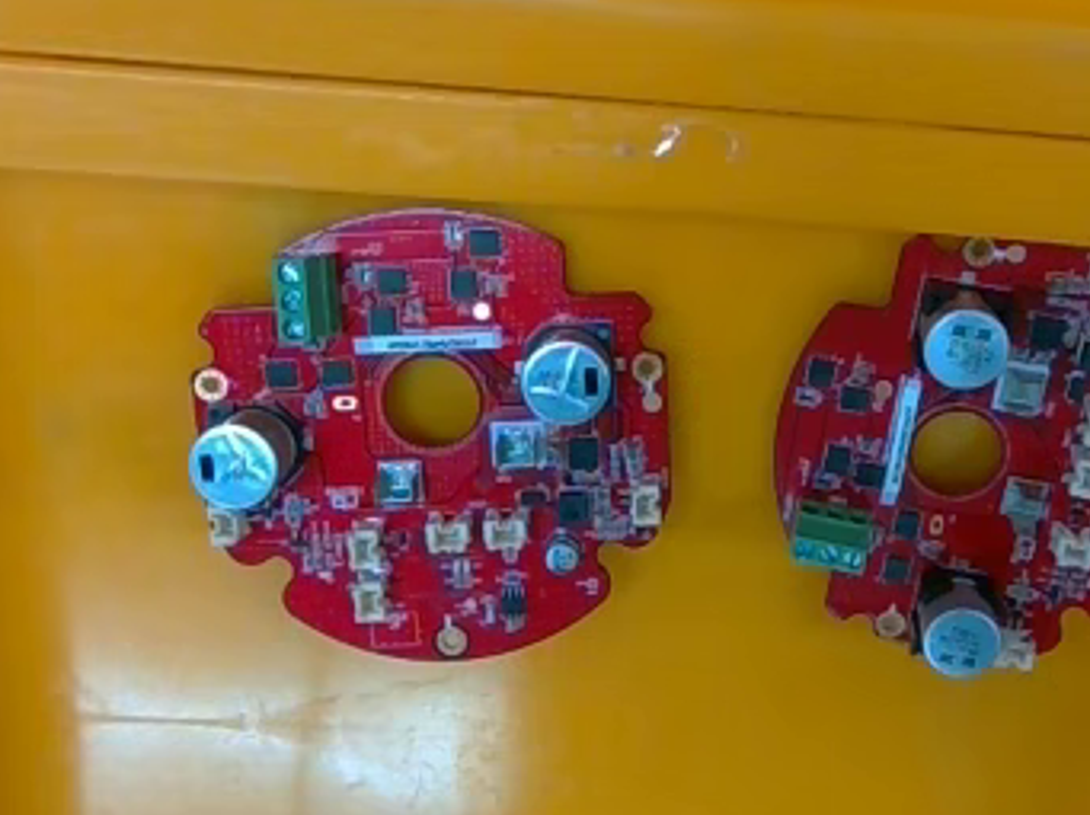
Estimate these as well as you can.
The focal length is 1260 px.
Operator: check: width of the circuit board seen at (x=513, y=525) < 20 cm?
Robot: yep
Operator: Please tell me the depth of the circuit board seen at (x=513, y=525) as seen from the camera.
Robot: About 25.3 cm.
